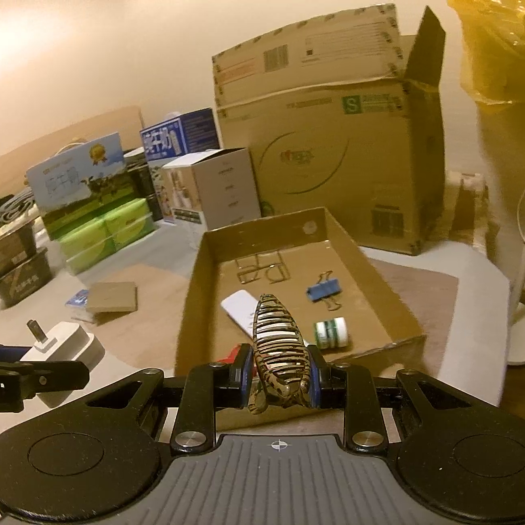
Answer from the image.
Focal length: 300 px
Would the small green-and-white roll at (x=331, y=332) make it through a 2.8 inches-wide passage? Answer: yes
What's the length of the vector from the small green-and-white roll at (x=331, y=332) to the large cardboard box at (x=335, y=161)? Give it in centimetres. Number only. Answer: 28.3
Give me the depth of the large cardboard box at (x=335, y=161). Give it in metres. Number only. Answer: 0.447
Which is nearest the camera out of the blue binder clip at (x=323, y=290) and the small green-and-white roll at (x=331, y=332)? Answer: small green-and-white roll
